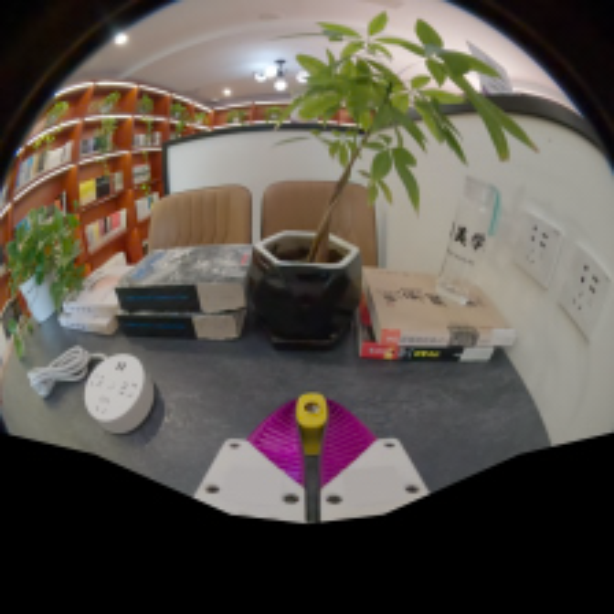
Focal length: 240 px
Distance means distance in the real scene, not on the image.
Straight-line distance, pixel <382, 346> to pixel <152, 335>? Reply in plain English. Measured in 3D, the distance from pixel <382, 346> to pixel <152, 335> is 32.2 centimeters.
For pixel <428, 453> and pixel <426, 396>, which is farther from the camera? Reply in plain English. Ranking pixel <428, 453> and pixel <426, 396> by depth, the farther comes out as pixel <426, 396>.
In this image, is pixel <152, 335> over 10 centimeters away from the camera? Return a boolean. True
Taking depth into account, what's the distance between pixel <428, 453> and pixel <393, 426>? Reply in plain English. Pixel <428, 453> and pixel <393, 426> sit about 5.1 centimeters from each other.
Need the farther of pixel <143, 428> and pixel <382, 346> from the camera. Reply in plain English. Ranking pixel <143, 428> and pixel <382, 346> by depth, the farther comes out as pixel <382, 346>.
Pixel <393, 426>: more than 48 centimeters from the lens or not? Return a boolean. False
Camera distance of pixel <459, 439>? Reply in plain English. The distance from the camera to pixel <459, 439> comes out to 18.4 centimeters.
